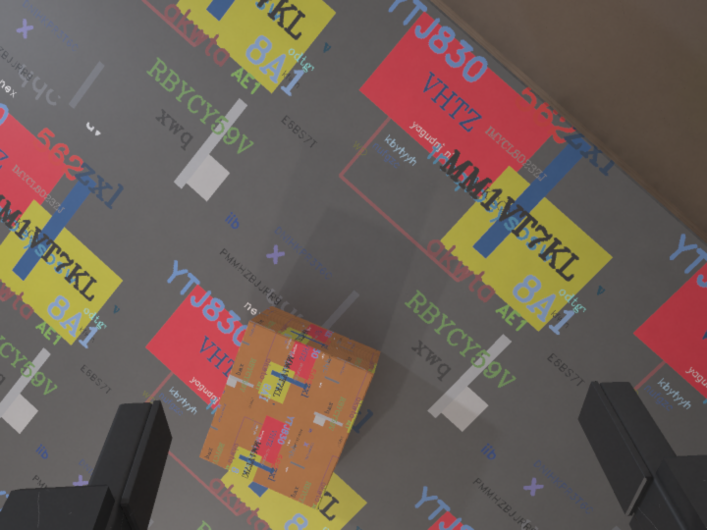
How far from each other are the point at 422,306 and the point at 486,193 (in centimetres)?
9.1

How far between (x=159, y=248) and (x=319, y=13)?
8.11 inches

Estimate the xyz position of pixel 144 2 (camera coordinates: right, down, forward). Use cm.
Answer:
(-15.0, -18.9, 38.3)

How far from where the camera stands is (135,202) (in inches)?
15.78

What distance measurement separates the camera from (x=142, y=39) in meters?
0.386

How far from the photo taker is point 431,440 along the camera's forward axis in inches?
15.42

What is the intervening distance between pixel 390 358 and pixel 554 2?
0.668 meters

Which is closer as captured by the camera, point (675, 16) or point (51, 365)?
point (51, 365)

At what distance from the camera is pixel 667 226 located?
0.354 m

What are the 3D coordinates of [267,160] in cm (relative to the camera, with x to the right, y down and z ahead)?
(-6.2, -7.5, 38.4)

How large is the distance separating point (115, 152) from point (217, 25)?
0.395ft

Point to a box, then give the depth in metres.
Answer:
(290, 404), 0.347 metres

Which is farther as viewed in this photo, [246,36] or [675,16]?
[675,16]

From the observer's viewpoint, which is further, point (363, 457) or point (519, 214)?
point (363, 457)

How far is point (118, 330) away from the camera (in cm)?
41.5

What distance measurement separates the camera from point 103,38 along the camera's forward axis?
390mm

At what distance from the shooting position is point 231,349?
40.4cm

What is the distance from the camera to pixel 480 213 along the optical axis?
0.369 meters
